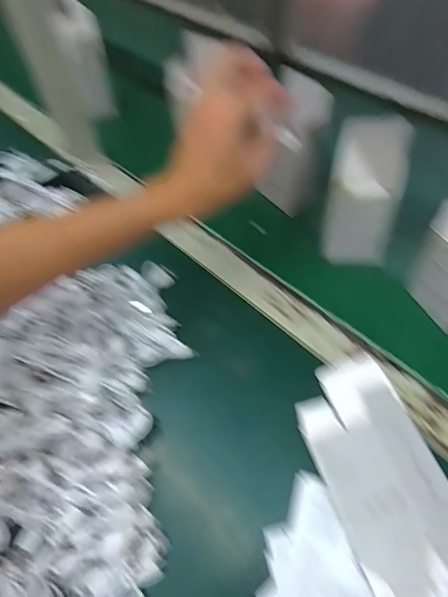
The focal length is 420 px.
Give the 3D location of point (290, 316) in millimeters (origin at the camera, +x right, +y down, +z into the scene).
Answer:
(72, 20, 457)

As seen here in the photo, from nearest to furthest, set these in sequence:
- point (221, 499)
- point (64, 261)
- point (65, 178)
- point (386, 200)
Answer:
point (64, 261) < point (221, 499) < point (386, 200) < point (65, 178)

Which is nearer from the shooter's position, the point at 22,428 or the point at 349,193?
the point at 22,428

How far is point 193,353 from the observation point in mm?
436

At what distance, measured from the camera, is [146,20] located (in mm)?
914

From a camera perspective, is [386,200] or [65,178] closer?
[386,200]

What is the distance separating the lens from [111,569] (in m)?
0.325

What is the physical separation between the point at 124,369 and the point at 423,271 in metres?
0.325

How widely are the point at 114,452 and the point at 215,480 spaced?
10.2 centimetres

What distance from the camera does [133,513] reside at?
13.57 inches

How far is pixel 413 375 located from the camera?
0.414 meters

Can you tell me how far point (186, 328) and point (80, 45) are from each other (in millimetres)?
451

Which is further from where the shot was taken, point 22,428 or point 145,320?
point 145,320

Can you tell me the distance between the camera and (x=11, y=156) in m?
0.586

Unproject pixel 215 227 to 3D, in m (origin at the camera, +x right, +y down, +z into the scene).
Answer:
(-0.012, -0.104, 0.606)

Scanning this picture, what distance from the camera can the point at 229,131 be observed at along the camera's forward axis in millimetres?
369

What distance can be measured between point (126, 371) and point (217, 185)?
0.668 feet

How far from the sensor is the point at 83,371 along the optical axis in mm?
396

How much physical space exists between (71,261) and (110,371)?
0.117 m

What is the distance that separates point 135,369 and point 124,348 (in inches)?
0.97

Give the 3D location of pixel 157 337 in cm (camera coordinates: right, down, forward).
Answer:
(-7.0, 4.0, 43.7)

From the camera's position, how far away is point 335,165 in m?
0.428

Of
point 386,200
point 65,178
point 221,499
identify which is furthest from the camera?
point 65,178
